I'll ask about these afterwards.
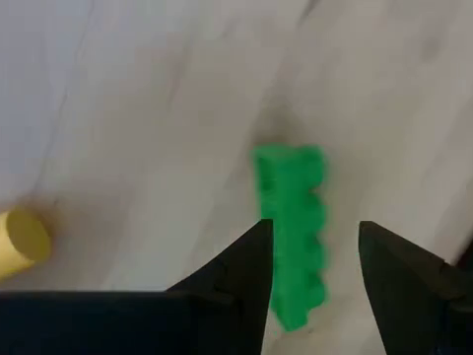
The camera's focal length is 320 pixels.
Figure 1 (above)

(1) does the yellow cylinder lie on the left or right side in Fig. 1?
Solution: Left.
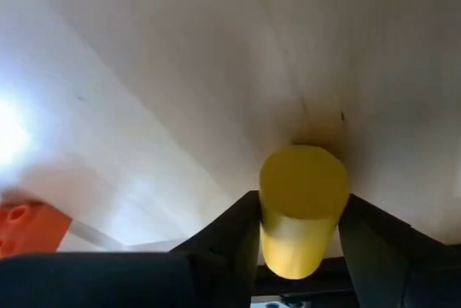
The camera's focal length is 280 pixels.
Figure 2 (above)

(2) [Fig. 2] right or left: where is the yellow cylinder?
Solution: Right.
